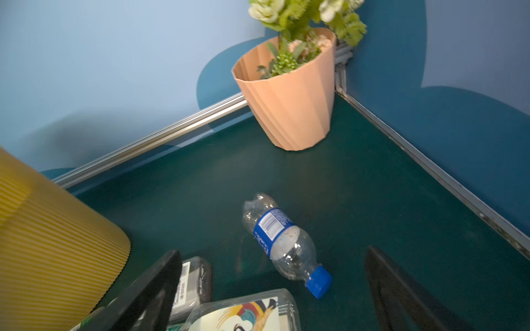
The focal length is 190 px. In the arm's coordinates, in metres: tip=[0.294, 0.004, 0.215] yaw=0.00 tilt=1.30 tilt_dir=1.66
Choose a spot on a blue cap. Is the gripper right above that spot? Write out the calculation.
Blue cap: pixel (319, 282)
Where the gripper would land: (319, 318)
Error right in the image ≈ 0.011 m
Error up in the image ≈ 0.025 m
Image right, in the arm's axes = (cos(yaw), sin(yaw)) = (cos(0.00), sin(0.00)) = (1.000, 0.000)
Image up, in the arm's axes = (-sin(yaw), cos(yaw)) = (0.000, 1.000)
Move = error right · image right + error up · image up = 0.011 · (1.000, 0.000) + 0.025 · (0.000, 1.000) = (0.011, 0.025) m
New position = tip + move = (0.294, 0.004) + (0.011, 0.025) = (0.305, 0.029) m
Length of the move = √(0.011² + 0.025²) = 0.027 m
Lined up (within 0.02 m)? 0.027 ≥ 0.02, so no
